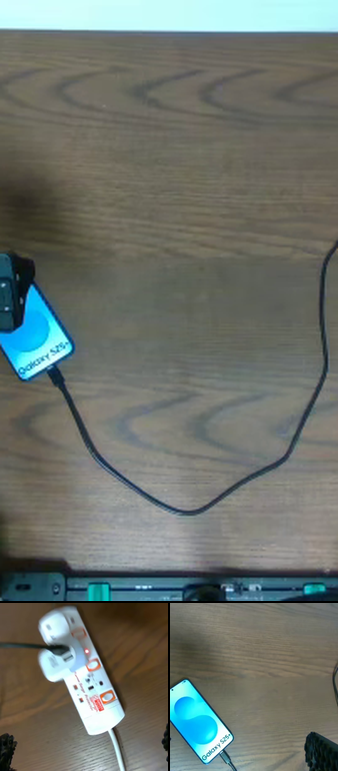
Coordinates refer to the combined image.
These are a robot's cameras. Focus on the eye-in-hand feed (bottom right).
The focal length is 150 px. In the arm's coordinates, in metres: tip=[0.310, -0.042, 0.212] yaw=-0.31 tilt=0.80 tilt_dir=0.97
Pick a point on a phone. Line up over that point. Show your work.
Phone: pixel (196, 723)
Spot straight below the gripper: (204, 736)
Gap right in the picture ≈ -0.017 m
Gap up in the picture ≈ 0.023 m
Picture right, in the arm's axes = (cos(yaw), sin(yaw)) = (cos(-0.31), sin(-0.31)) = (0.952, -0.305)
Picture up, in the arm's axes = (-sin(yaw), cos(yaw)) = (0.305, 0.952)
Move = gap right · picture right + gap up · picture up = -0.017 · (0.952, -0.305) + 0.023 · (0.305, 0.952) = (-0.009, 0.027) m
New position = tip + move = (0.310, -0.042) + (-0.009, 0.027) = (0.301, -0.015) m
Distance to move = √((-0.009)² + 0.027²) = 0.028 m
Lined up already (within 0.02 m)? 0.028 ≥ 0.02, so no
